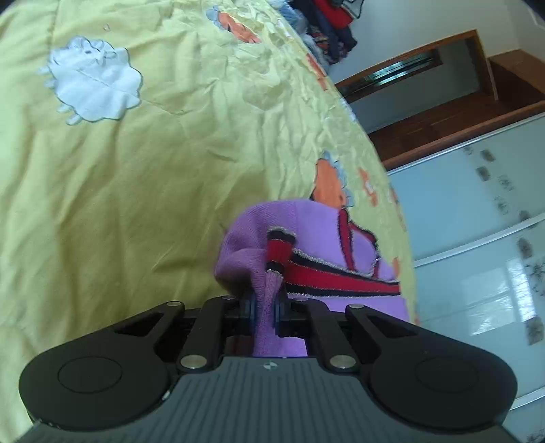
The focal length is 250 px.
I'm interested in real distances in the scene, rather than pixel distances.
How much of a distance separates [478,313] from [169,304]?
3.926ft

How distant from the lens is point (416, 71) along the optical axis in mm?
2853

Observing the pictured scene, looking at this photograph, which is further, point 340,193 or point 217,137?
point 340,193

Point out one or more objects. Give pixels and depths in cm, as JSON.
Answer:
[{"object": "purple garment", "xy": [268, 296], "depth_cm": 11.5}, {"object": "yellow bedspread", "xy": [136, 187], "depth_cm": 11.2}]

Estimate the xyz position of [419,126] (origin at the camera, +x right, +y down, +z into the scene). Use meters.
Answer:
(1.563, -1.056, 2.156)

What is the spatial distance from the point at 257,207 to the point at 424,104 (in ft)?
13.809

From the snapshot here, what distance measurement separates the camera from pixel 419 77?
2.866 m

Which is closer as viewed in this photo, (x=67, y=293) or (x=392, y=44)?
(x=67, y=293)

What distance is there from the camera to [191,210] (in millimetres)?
138

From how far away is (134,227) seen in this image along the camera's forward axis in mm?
107

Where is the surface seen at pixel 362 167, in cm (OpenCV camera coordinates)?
(22.5, -14.8, 57.4)

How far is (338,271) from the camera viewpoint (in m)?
0.248

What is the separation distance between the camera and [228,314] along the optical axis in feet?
0.303

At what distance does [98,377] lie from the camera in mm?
46

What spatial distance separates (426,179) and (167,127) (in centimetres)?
163.7

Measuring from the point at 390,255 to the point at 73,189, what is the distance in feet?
1.956

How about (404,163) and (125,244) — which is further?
(404,163)

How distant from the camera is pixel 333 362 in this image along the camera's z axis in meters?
0.061
